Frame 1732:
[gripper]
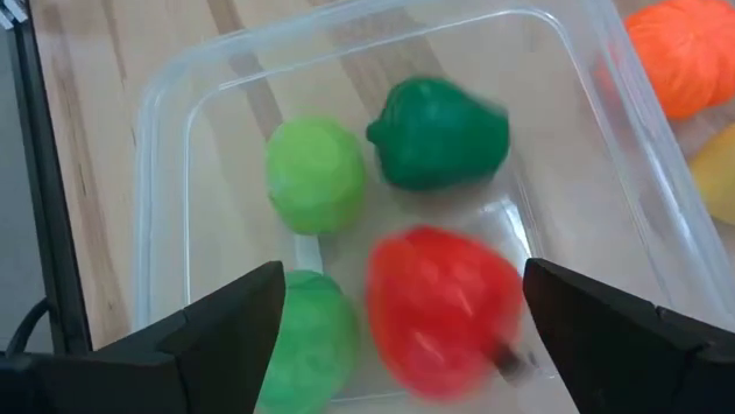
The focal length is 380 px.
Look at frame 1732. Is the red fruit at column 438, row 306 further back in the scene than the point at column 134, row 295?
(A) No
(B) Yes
(A)
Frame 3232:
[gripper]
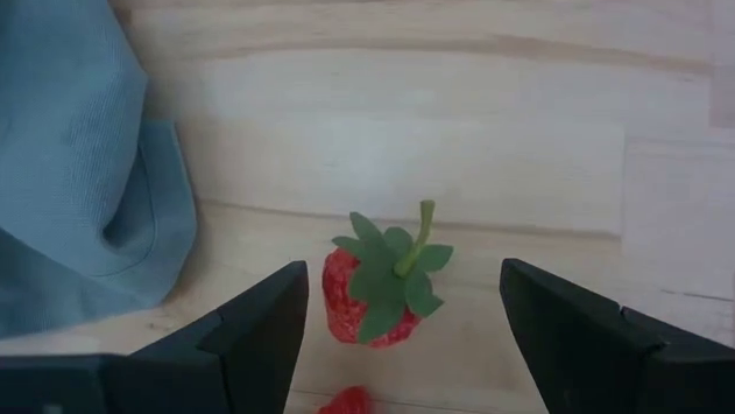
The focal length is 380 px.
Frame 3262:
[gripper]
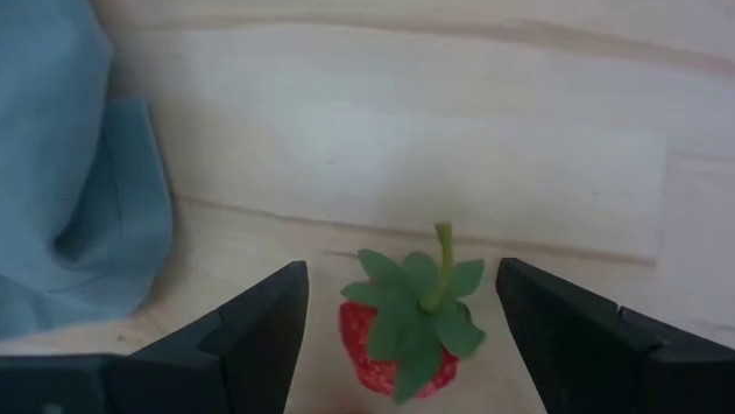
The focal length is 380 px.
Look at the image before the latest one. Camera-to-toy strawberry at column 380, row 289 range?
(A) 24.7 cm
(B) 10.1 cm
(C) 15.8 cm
(B)
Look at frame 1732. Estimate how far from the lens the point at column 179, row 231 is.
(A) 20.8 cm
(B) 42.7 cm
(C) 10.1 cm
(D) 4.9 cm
(A)
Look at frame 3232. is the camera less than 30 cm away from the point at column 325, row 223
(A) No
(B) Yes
(B)
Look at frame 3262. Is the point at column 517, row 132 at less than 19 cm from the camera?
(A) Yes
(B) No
(A)
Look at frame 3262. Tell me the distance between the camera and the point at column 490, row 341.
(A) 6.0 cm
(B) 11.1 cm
(B)
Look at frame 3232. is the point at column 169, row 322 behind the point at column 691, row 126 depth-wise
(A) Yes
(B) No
(A)
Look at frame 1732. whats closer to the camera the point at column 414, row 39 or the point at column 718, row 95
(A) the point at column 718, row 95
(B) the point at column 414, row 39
(A)
